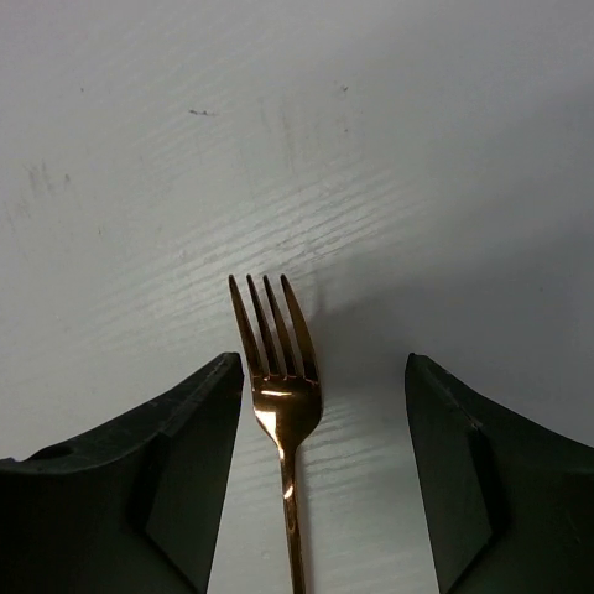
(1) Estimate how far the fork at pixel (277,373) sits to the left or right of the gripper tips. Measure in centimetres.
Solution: For the fork at pixel (277,373): 1.4 cm to the left.
